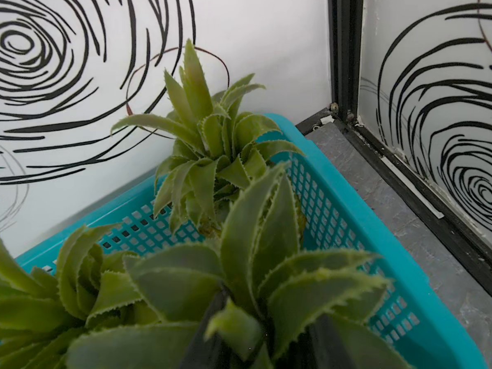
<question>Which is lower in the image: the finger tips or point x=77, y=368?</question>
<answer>point x=77, y=368</answer>
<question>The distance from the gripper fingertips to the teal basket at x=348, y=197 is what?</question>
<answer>around 0.144 m</answer>
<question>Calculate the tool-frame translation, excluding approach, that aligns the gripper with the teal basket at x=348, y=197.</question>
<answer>right by 0.065 m and down by 0.048 m</answer>
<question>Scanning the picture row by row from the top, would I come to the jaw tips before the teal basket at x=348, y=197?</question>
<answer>no</answer>
